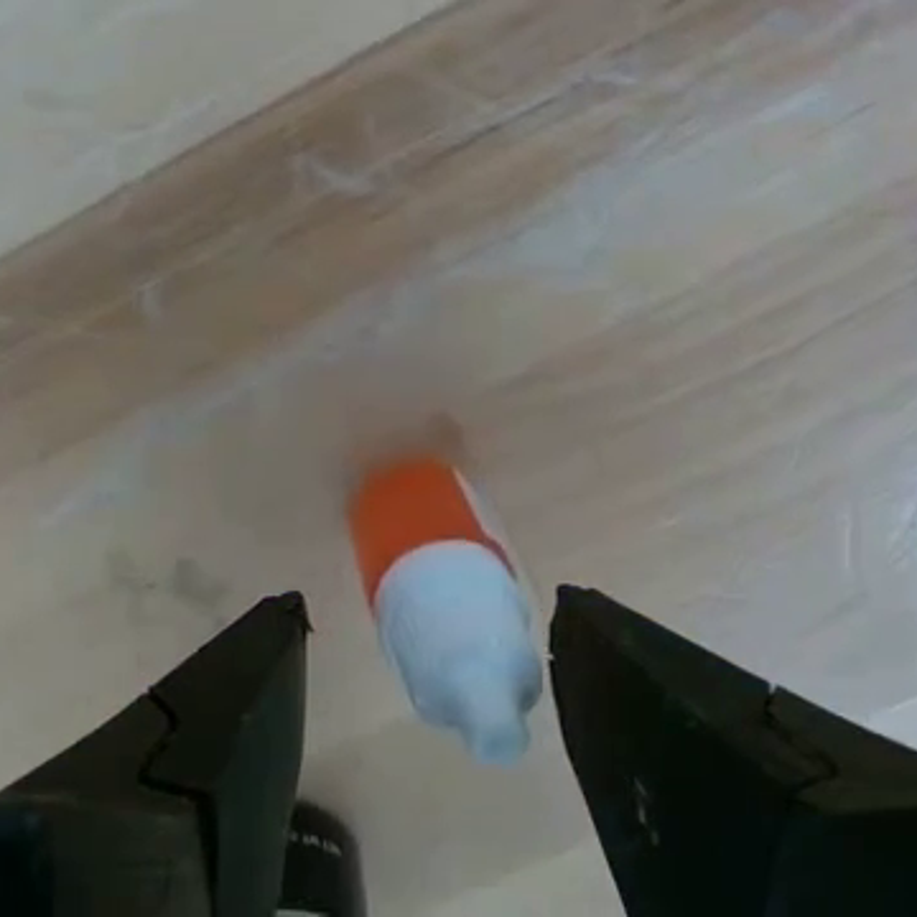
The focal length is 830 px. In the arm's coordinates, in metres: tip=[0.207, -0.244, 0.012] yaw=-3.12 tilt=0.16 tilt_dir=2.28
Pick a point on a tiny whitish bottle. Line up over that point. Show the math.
Tiny whitish bottle: at (449, 602)
Spot straight below the gripper: (422, 611)
Offset right in the image ≈ 0.001 m
Offset up in the image ≈ 0.009 m
Image right, in the arm's axes = (cos(yaw), sin(yaw)) = (cos(-3.12), sin(-3.12)) = (-1.000, -0.022)
Image up, in the arm's axes = (-sin(yaw), cos(yaw)) = (0.022, -1.000)
Move = offset right × image right + offset up × image up = 0.001 × (-1.000, -0.022) + 0.009 × (0.022, -1.000) = (-0.001, -0.009) m
Goal = tip + move = (0.207, -0.244) + (-0.001, -0.009) = (0.206, -0.253) m
Distance to move = √((-0.001)² + (-0.009)²) = 0.009 m
Lined up to begin with (within 0.02 m)? 0.009 < 0.02, so yes
